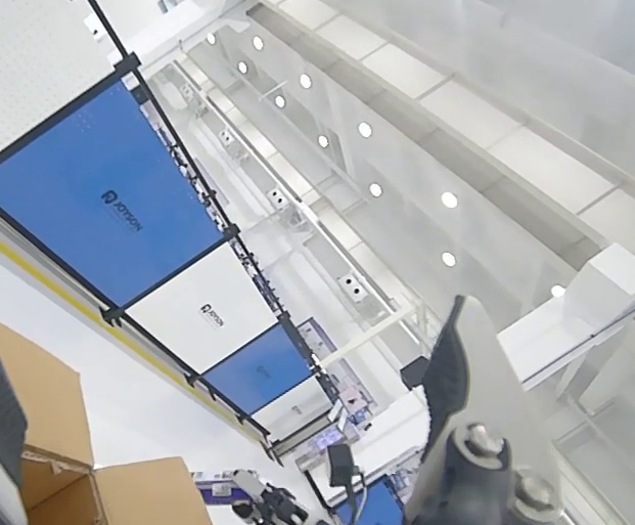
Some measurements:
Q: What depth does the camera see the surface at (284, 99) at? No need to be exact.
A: About 854cm.
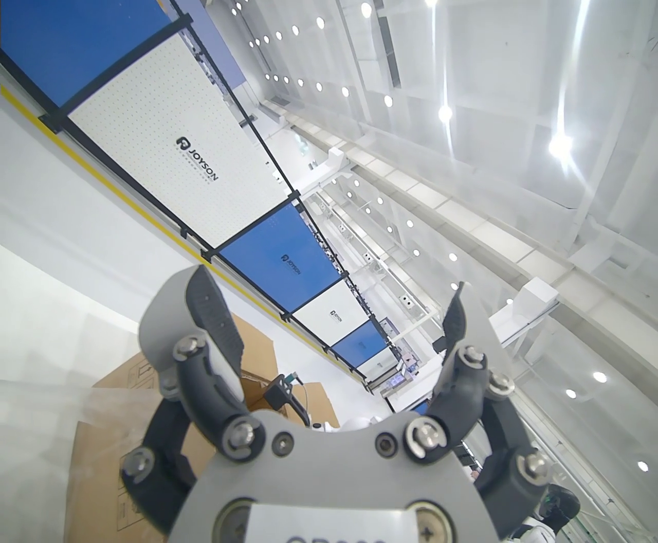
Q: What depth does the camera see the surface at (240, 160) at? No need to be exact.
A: About 213cm.
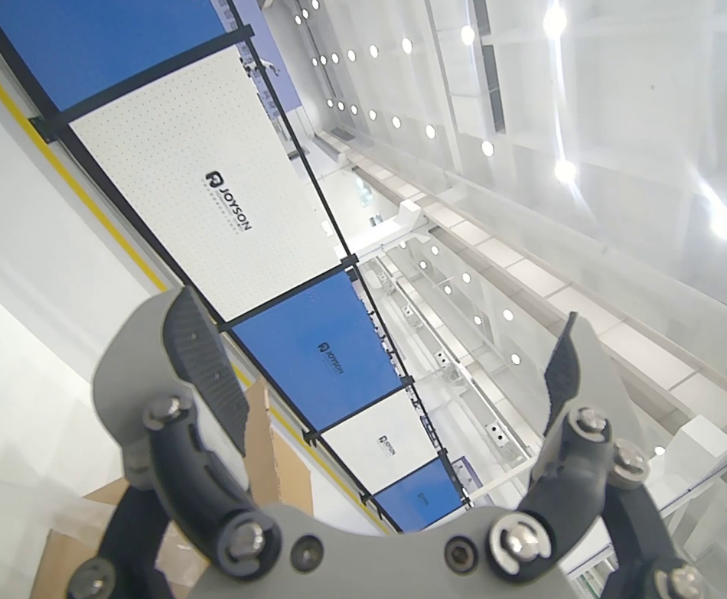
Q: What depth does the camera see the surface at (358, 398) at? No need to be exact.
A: About 350cm.
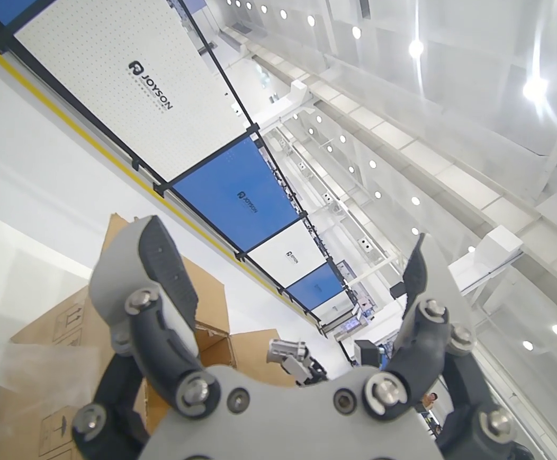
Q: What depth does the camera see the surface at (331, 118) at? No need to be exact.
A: About 777cm.
